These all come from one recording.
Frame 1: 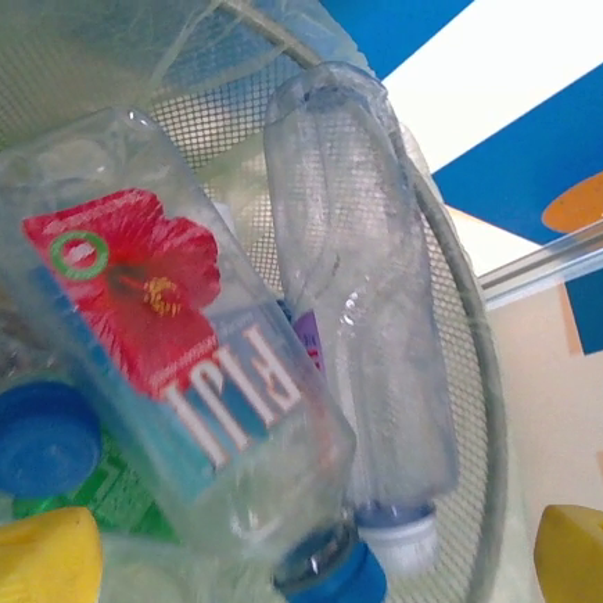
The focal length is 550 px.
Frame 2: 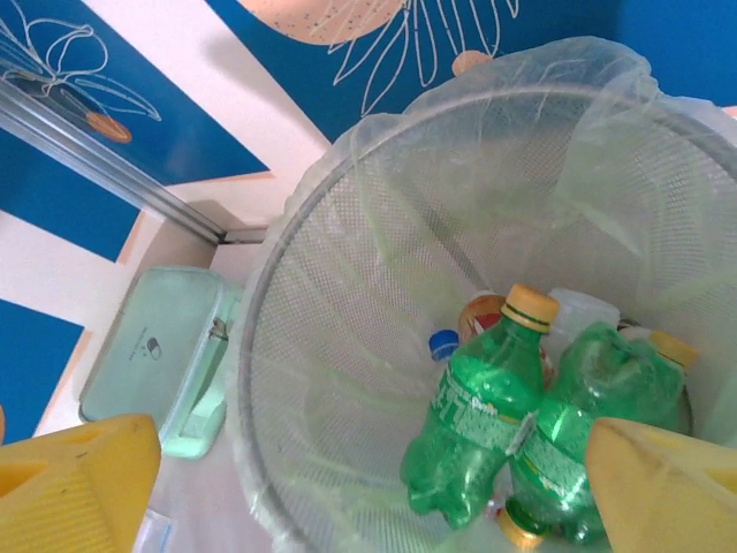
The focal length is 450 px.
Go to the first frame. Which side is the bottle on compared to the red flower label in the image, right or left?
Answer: right
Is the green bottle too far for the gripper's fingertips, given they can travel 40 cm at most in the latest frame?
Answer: Nope
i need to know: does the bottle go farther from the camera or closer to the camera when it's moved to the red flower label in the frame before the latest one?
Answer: closer
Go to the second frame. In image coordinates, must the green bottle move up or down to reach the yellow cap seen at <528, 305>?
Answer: up
